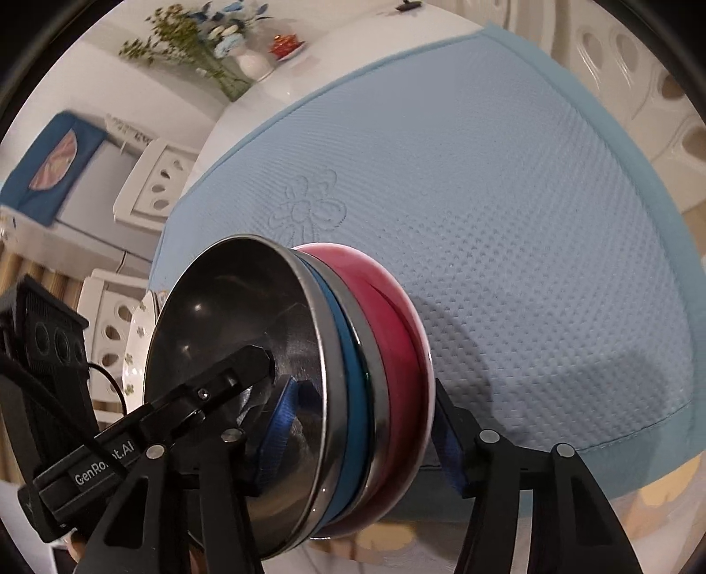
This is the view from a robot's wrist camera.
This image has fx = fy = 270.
How much larger is the depth of the spot at pixel (362, 130) than that of the spot at pixel (354, 315), in centimetres?
13.0 centimetres
The spot at pixel (400, 463) or the spot at pixel (161, 341): which one is farther away from the camera?
The spot at pixel (161, 341)
What's the depth of the spot at pixel (410, 281) in this frame, in centimetres?
15.8 centimetres
Work out how far the spot at pixel (500, 109) is from the camera's viewpoint. Measure in centimetres.
14.9 centimetres
Camera-to-spot at pixel (434, 259) range, in centimetres?
15.3 centimetres
How far from the spot at pixel (362, 130) is the spot at pixel (500, 109), in centimetres?
13.0 centimetres
